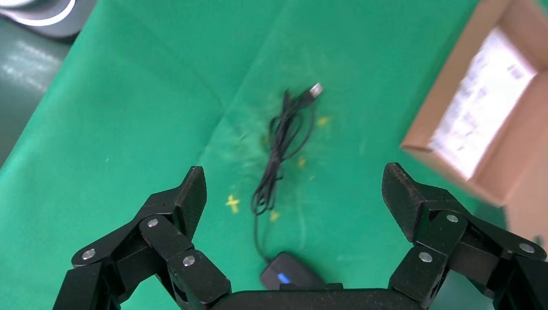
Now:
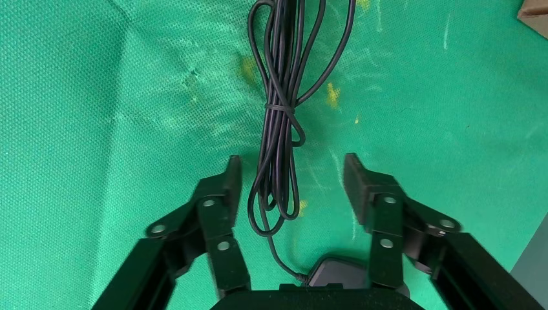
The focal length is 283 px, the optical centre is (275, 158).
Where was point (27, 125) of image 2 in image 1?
[174, 143]
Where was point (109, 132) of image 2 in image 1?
[202, 153]
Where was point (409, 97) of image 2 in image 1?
[341, 172]
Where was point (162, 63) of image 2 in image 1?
[231, 131]
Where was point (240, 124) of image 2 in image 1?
[255, 164]
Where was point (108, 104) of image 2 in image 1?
[206, 142]
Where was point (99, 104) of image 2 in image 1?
[202, 141]
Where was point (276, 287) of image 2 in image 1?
[251, 264]
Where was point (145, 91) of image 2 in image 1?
[221, 140]
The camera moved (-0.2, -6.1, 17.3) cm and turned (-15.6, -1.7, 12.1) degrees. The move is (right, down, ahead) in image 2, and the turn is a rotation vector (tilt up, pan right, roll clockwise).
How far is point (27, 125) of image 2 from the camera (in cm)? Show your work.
In image 1: (174, 143)
Lens distortion: small
Without the rotation = (174, 143) rotated by (15.6, 1.7, -12.1) degrees = (170, 86)
Disparity in x = 170 - 27 = 143 px
Pixels from centre = 170 - 275 = -105 px
Depth = (focal length * move right - pixels from centre * move ahead) / disparity = (283 * (-0.2) - (-105) * 17.3) / 143 = (-56.6 - (-1816.5)) / 143 = 1759.9 / 143 = 12.3 cm
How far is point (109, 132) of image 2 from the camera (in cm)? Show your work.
In image 1: (202, 153)
Lens distortion: small
Without the rotation = (202, 153) rotated by (15.6, 1.7, -12.1) degrees = (201, 90)
Disparity in x = 201 - 109 = 92 px
Pixels from centre = 201 - 275 = -74 px
Depth = (focal length * move right - pixels from centre * move ahead) / disparity = (283 * (-0.2) - (-74) * 17.3) / 92 = (-56.6 - (-1280.2)) / 92 = 1223.6 / 92 = 13.3 cm
